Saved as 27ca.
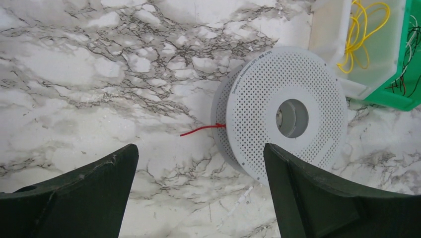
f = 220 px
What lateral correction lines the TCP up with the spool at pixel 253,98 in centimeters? right: 6.0
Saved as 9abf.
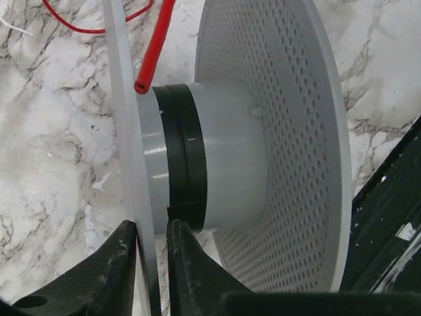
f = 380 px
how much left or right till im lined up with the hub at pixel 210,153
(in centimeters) right: 2.5
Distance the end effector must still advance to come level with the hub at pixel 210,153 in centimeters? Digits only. 3.9
